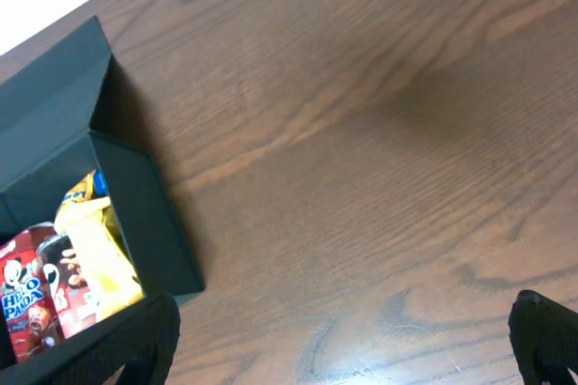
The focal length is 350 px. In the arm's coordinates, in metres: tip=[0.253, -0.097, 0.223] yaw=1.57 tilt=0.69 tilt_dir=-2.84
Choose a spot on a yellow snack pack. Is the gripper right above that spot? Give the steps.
Yellow snack pack: at (87, 220)
Spot straight below the gripper: (400, 285)
Offset right in the image ≈ -0.280 m
Offset up in the image ≈ 0.054 m
Image right, in the arm's axes = (cos(yaw), sin(yaw)) = (cos(1.57), sin(1.57)) = (0.001, 1.000)
Image up, in the arm's axes = (-sin(yaw), cos(yaw)) = (-1.000, 0.001)
Move = offset right * image right + offset up * image up = -0.280 * (0.001, 1.000) + 0.054 * (-1.000, 0.001) = (-0.054, -0.280) m
New position = tip + move = (0.253, -0.097) + (-0.054, -0.280) = (0.199, -0.377) m
Distance to move = sqrt((-0.054)^2 + (-0.280)^2) = 0.285 m
Lined up (within 0.02 m)? 0.285 >= 0.02, so no
